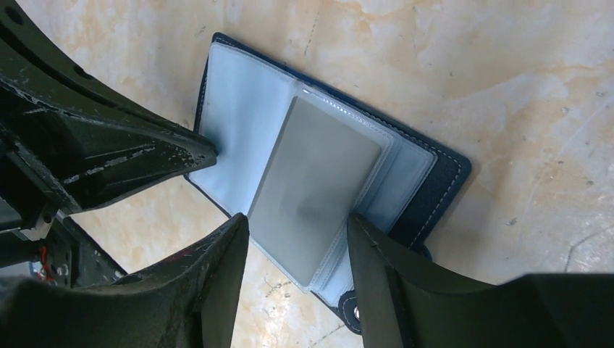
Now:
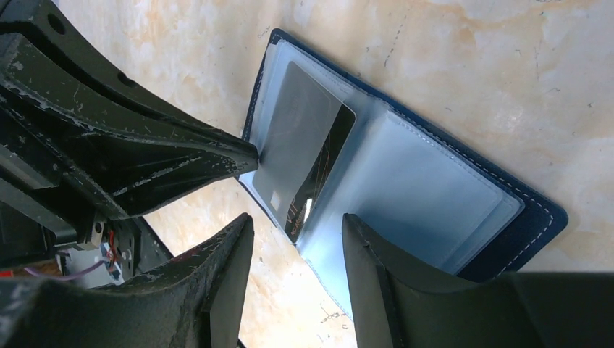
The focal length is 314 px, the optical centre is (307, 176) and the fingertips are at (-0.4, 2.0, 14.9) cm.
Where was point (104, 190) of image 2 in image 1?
[54, 175]
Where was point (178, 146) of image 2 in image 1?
[129, 131]
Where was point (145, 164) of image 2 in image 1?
[98, 155]
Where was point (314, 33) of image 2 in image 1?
[245, 30]
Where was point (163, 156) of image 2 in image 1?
[117, 145]
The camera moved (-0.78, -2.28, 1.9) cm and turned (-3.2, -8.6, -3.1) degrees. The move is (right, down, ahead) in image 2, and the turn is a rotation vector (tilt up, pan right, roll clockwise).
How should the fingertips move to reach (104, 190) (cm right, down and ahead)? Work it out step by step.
In image 1: (54, 175)
Lens distortion: small
Corrected for the turn = (54, 175) rotated by (3.2, 8.6, 3.1) degrees = (124, 147)
Parallax in y = 147 − 190 = -43 px
Pixels from centre = 147 − 176 = -29 px
Depth = (focal length × move down − pixels from centre × move ahead) ÷ parallax = (314 × (-2.28) − (-29) × 1.9) ÷ (-43) = (-715.92 − (-55.1)) ÷ (-43) = -660.82 ÷ (-43) = 15.4 cm
Right of the camera = (x − centre x) × depth ÷ focal length = (104 − 307) × 15.4 ÷ 314 = -10.0 cm
Down from the camera = (y − centre y) × depth ÷ focal length = (190 − 176) × 15.4 ÷ 314 = 0.7 cm
From the fingertips = (right, down, depth) − fingertips = (-10.0, 0.7, 15.4) − (-0.4, 2.0, 14.9) = (-9.6, -1.3, 0.5) cm
Is that point where the fingertips would close? no
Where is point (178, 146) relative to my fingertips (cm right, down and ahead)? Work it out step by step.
In image 1: (129, 131)
Lens distortion: small
Corrected for the turn = (129, 131) rotated by (3.2, 8.6, 3.1) degrees = (188, 109)
Parallax in y = 109 − 146 = -37 px
Pixels from centre = 109 − 176 = -67 px
Depth = (focal length × move down − pixels from centre × move ahead) ÷ parallax = (314 × (-2.28) − (-67) × 1.9) ÷ (-37) = (-715.92 − (-127.3)) ÷ (-37) = -588.62 ÷ (-37) = 15.9 cm
Right of the camera = (x − centre x) × depth ÷ focal length = (178 − 307) × 15.9 ÷ 314 = -6.5 cm
Down from the camera = (y − centre y) × depth ÷ focal length = (146 − 176) × 15.9 ÷ 314 = -1.5 cm
From the fingertips = (right, down, depth) − fingertips = (-6.5, -1.5, 15.9) − (-0.4, 2.0, 14.9) = (-6.1, -3.5, 1.0) cm
Is that point where the fingertips would close? no
